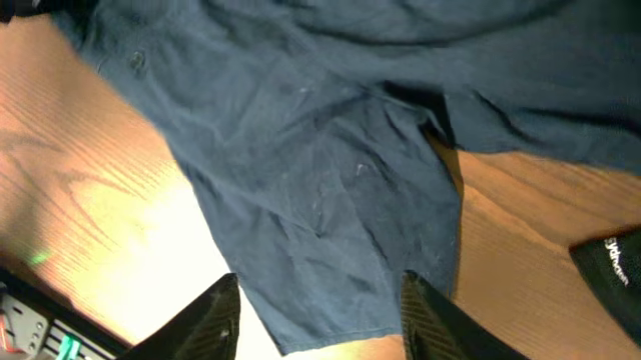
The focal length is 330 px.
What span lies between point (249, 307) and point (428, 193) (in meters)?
0.244

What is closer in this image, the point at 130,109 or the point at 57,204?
the point at 130,109

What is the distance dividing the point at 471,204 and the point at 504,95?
10.5 cm

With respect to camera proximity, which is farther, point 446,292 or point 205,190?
point 205,190

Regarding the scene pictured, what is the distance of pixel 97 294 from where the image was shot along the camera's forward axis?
0.425m

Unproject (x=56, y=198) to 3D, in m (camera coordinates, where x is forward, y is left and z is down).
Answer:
(0.406, 0.329, 0.025)

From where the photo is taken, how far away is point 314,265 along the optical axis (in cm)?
36.0

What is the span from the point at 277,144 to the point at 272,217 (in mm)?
81

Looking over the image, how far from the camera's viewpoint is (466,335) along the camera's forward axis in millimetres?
59

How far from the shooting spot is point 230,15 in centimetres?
32.1

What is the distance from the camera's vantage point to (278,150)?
13.41 inches

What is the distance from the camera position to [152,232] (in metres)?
0.390

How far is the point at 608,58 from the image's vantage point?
0.273 metres

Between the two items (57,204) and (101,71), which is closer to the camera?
(101,71)

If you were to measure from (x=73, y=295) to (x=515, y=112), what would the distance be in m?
0.571

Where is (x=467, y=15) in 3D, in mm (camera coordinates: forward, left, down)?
(285, -132, -144)

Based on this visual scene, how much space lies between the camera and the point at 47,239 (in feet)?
1.384

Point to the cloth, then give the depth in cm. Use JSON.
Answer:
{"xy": [321, 180], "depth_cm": 33.9}
